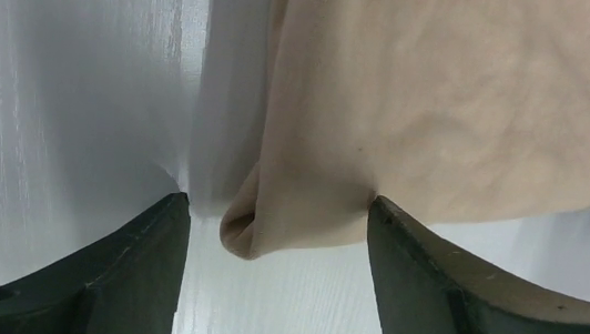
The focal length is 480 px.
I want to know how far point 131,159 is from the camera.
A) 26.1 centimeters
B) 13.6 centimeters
B) 13.6 centimeters

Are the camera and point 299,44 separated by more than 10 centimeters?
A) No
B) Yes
B) Yes

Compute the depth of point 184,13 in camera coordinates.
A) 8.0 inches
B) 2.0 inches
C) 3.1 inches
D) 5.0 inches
D) 5.0 inches

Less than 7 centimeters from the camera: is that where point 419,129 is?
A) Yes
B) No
B) No

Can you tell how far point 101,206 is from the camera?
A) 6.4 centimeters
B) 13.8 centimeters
B) 13.8 centimeters

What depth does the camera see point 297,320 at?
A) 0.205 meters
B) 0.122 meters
A) 0.205 meters

